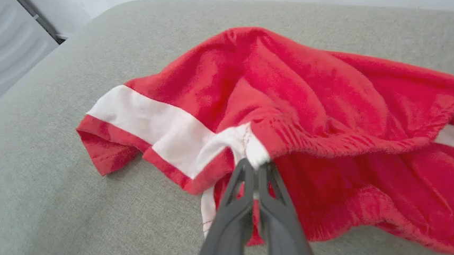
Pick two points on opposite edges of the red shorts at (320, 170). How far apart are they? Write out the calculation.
Physical size ~ 12.3 cm
Opposite edges: (314, 241), (331, 51)
Size in the image = sqrt((331 - 314)**2 + (241 - 51)**2) = 191 px
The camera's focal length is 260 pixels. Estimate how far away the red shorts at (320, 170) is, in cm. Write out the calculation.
Depth = focal length * physical size / size in the image = 260 * 12.3 / 191 = 16.7 cm
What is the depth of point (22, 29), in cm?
122.7
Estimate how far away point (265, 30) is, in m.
0.191
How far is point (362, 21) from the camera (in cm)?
28.5
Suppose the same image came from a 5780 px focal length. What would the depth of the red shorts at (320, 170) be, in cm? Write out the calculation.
Depth = focal length * physical size / size in the image = 5780 * 12.3 / 191 = 372.2 cm
